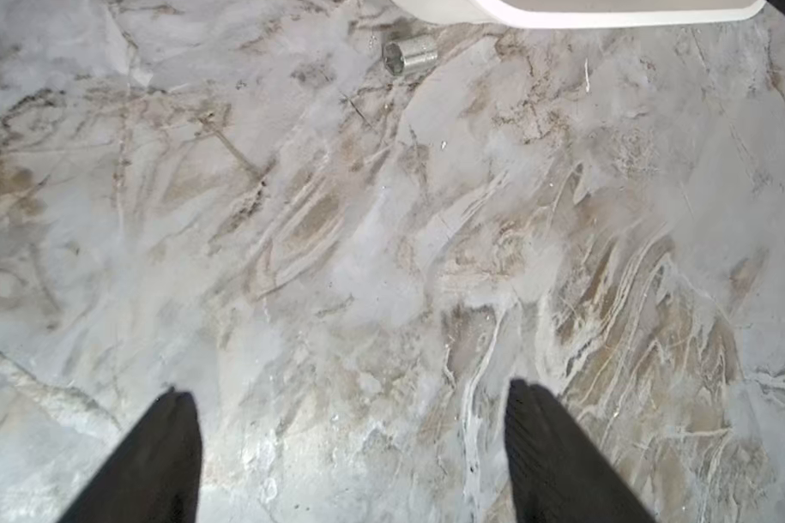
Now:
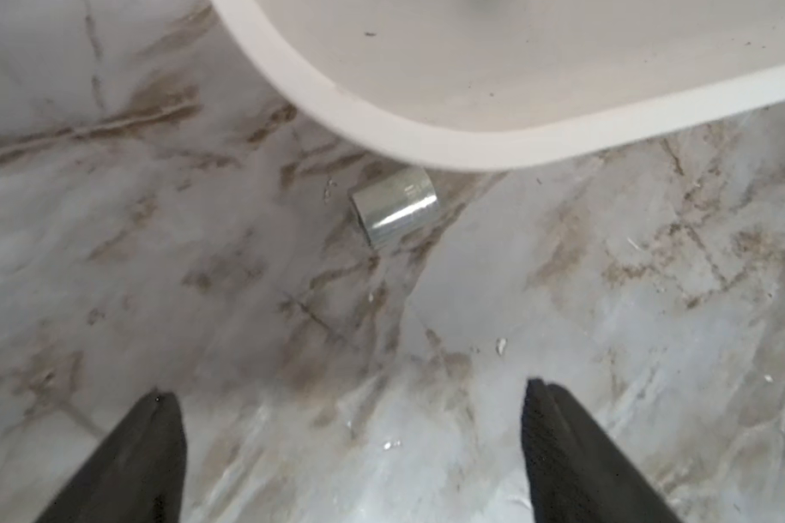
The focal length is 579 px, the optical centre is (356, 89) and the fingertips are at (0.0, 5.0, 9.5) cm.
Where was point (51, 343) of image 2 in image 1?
[213, 95]
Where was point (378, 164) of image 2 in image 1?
[398, 33]
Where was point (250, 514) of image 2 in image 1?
[313, 212]
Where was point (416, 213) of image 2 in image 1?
[425, 62]
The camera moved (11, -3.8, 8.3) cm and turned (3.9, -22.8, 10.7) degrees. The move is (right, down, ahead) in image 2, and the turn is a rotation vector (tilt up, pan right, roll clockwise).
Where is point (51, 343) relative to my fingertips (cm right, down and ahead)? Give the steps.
Match in image 1: (213, 95)
Lens distortion: small
Corrected for the turn = (213, 95) rotated by (-3.9, 22.8, -10.7) degrees = (453, 139)
Disparity in x = 453 - 51 = 402 px
Pixels from centre = 453 - 356 = 97 px
Depth = (focal length * move right - pixels from centre * move ahead) / disparity = (579 * 11 - 97 * 8.3) / 402 = (6369 - 805.1) / 402 = 5563.9 / 402 = 13.8 cm
Right of the camera ≈ -7.3 cm
Down from the camera ≈ 5.7 cm
Offset = (right, down, depth) - fingertips = (-7.3, 5.7, 13.8) - (0.0, 5.0, 9.5) = (-7.3, 0.7, 4.3) cm
Between the fingers? no
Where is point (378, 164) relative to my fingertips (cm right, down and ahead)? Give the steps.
Match in image 1: (398, 33)
Lens distortion: small
Corrected for the turn = (398, 33) rotated by (-3.9, 22.8, -10.7) degrees = (639, 38)
Disparity in x = 639 - 378 = 261 px
Pixels from centre = 639 - 356 = 283 px
Depth = (focal length * move right - pixels from centre * move ahead) / disparity = (579 * 11 - 283 * 8.3) / 261 = (6369 - 2348.9) / 261 = 4020.1 / 261 = 15.4 cm
Right of the camera = (x - centre x) * depth / focal length = (378 - 356) * 15.4 / 579 = 0.6 cm
Down from the camera = (y - centre y) * depth / focal length = (164 - 89) * 15.4 / 579 = 2.0 cm
Offset = (right, down, depth) - fingertips = (0.6, 2.0, 15.4) - (0.0, 5.0, 9.5) = (0.6, -3.0, 5.9) cm
Between the fingers? no
